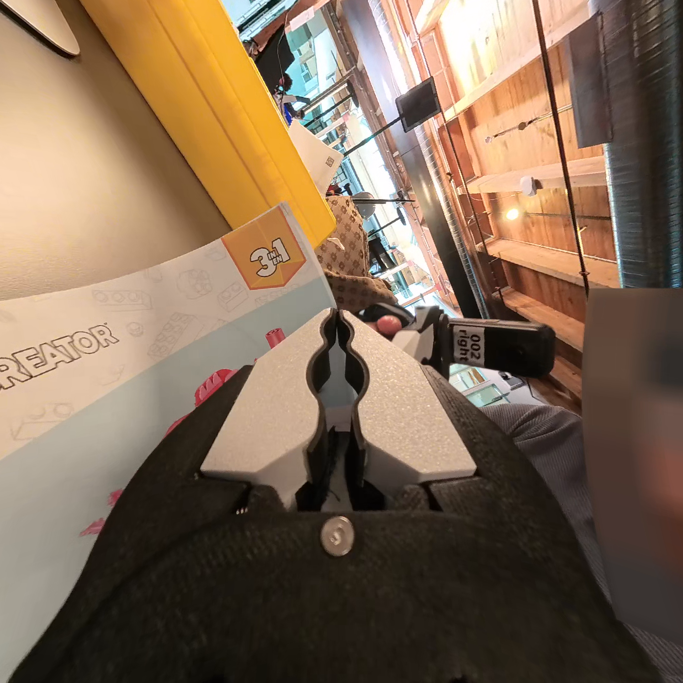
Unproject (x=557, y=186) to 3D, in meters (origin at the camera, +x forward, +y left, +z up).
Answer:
(3.208, -2.419, 1.734)

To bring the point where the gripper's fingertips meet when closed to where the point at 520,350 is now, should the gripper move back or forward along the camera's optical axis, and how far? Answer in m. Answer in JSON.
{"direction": "forward", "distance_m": 0.087}

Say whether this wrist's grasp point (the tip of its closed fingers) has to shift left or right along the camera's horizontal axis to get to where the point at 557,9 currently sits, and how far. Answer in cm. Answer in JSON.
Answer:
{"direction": "right", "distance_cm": 202.7}

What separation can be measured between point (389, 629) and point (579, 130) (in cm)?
306.7

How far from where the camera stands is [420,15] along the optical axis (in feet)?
13.32

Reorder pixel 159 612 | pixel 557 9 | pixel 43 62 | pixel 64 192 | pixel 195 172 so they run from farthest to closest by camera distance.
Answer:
pixel 557 9 > pixel 195 172 > pixel 43 62 > pixel 64 192 > pixel 159 612

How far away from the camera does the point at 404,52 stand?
452.0 cm

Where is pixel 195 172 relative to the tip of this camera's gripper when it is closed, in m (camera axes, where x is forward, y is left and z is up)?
(0.137, 0.147, 0.156)

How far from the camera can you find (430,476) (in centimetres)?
6.4

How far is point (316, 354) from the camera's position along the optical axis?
10.1cm

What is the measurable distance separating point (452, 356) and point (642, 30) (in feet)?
8.22

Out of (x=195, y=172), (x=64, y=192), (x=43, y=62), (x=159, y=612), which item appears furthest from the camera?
(x=195, y=172)

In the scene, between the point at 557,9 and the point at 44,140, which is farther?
the point at 557,9

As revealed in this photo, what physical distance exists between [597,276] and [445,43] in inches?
170.48

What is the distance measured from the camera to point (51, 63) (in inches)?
6.64

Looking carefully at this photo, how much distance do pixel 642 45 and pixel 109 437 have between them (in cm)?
273.2

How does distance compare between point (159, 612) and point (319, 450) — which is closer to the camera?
point (159, 612)

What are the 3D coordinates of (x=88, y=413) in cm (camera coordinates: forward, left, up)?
(10.0, 8.8, -2.5)

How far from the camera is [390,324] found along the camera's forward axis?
238mm

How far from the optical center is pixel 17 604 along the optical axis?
0.07 metres

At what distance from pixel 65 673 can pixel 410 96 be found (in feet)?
10.10

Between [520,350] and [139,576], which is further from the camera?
[520,350]

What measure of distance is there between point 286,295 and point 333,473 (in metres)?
0.13

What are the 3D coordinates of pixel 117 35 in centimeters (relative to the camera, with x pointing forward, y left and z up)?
(24.6, 19.2, 26.3)

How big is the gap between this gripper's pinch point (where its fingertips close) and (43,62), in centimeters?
22.4

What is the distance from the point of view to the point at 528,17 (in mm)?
3040

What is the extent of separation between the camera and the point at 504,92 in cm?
379.3
